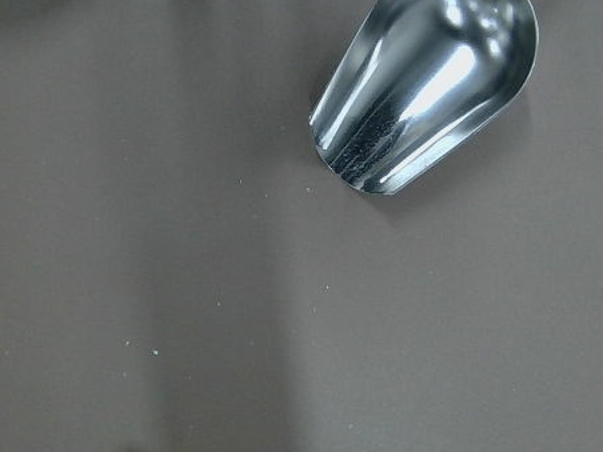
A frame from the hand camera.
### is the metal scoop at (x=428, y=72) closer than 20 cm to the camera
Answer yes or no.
No

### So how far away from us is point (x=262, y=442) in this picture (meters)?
Its depth is about 0.392 m.

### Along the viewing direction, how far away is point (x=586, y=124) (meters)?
Estimated at 0.370 m.

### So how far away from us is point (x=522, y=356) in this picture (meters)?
It's 0.375 m away.

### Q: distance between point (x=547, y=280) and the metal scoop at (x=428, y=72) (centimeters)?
14.5 cm or so.

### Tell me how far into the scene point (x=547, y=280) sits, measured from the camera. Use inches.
Around 14.7 in.

